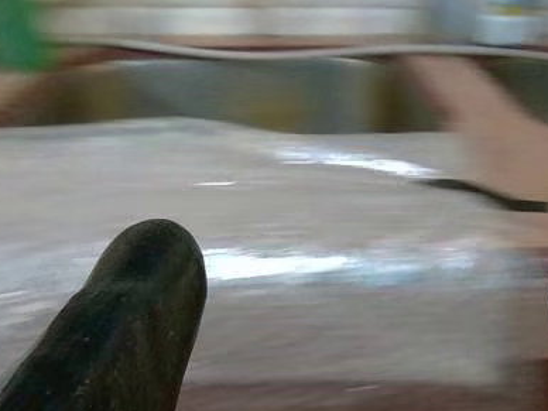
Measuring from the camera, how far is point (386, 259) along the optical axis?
287 mm

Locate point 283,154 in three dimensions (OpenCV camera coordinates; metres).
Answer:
(0.006, -0.034, 0.386)

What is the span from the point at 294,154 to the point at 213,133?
67 millimetres

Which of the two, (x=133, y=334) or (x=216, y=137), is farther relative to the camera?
(x=216, y=137)

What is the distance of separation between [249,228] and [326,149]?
113 millimetres

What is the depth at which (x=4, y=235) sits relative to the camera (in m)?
0.32

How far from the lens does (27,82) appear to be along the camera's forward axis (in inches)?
24.88

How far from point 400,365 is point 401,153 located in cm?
15.7

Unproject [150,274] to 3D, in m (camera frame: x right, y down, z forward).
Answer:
(-0.018, 0.010, 0.085)

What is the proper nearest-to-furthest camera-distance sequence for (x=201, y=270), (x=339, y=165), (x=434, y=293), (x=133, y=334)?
(x=133, y=334), (x=201, y=270), (x=434, y=293), (x=339, y=165)

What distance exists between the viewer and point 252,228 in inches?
12.15

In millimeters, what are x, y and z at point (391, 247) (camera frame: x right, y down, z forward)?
(60, 22, 290)

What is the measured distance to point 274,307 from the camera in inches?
11.41

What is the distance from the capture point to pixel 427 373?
0.29 m

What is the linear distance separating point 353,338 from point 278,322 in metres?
0.04

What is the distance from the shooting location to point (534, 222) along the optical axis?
32.6 centimetres

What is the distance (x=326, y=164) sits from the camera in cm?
37.2

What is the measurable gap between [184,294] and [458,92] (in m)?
0.53

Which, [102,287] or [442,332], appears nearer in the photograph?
[102,287]

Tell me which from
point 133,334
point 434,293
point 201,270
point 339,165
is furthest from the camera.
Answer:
point 339,165

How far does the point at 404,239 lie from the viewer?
0.29 m

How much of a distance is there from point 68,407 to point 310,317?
237 millimetres
